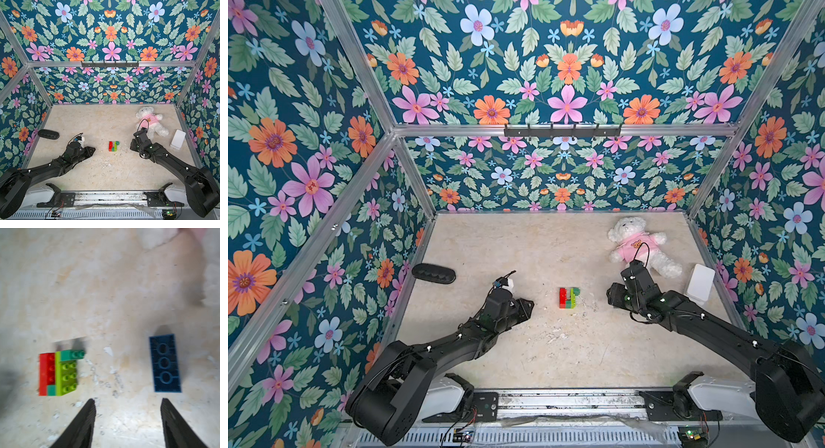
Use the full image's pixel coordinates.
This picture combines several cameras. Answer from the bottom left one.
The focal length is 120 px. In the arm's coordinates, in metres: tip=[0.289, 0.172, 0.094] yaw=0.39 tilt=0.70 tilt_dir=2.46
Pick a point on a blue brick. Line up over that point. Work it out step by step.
Blue brick: at (165, 363)
Where the gripper would land: (147, 381)
Error right in the picture ≈ 0.025 m
Error up in the picture ≈ 0.026 m
Picture right, in the arm's axes = (cos(yaw), sin(yaw)) = (cos(0.39), sin(0.39)) = (0.925, 0.380)
Picture up, in the arm's axes = (-sin(yaw), cos(yaw)) = (-0.380, 0.925)
Move = error right * picture right + error up * picture up = 0.025 * (0.925, 0.380) + 0.026 * (-0.380, 0.925) = (0.013, 0.034) m
New position = tip + move = (0.289, 0.172) + (0.013, 0.034) = (0.302, 0.206) m
Distance to move = sqrt(0.013^2 + 0.034^2) = 0.036 m
Lined up before the move (within 0.02 m)? 0.036 >= 0.02, so no
